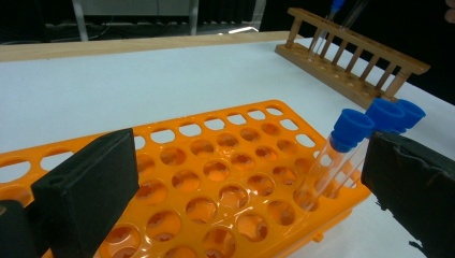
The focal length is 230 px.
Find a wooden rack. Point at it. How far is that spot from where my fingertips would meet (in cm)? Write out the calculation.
Where the fingertips would meet: at (247, 144), depth ≈ 11.4 cm
Wooden rack: at (335, 75), depth ≈ 41.2 cm
Forward = object depth − fingertip depth = 41.2 − 11.4 = 29.8 cm
Right of the fingertips ≈ 18.2 cm
Down from the fingertips ≈ -10.3 cm
Straight-line distance = √(forward² + right² + down²) = √(29.8² + 18.2² + (-10.3)²) = 36.4 cm
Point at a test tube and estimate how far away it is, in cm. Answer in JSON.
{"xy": [354, 125], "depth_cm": 11.3}
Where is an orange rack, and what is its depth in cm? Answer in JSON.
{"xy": [226, 158], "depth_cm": 17.2}
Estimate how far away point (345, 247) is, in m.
0.188
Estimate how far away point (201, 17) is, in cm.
229.2
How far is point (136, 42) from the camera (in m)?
0.445
